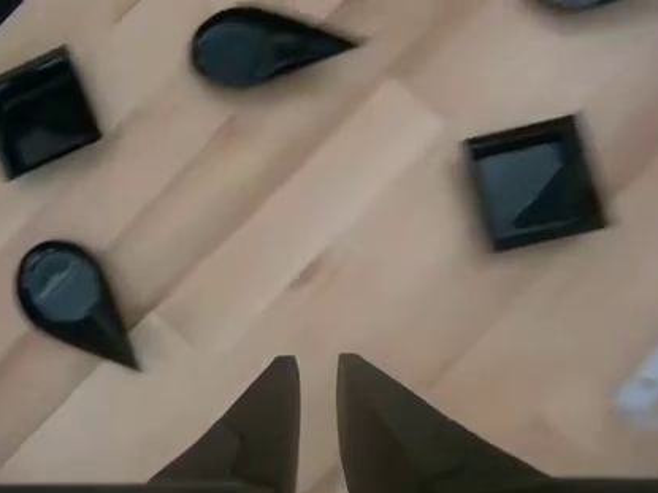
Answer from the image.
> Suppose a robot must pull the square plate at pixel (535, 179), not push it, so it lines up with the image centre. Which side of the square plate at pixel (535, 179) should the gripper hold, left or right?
left
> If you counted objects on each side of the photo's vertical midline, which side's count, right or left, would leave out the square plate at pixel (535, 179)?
left
